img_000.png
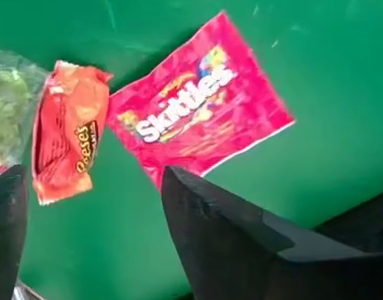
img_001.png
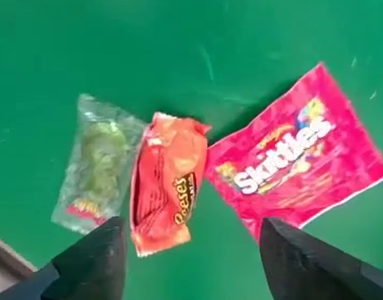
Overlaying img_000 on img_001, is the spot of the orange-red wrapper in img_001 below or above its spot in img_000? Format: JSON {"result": "below"}
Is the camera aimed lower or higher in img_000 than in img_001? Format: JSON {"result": "lower"}
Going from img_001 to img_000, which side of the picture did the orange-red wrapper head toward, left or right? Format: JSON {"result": "left"}
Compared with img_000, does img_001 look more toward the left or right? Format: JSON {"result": "left"}
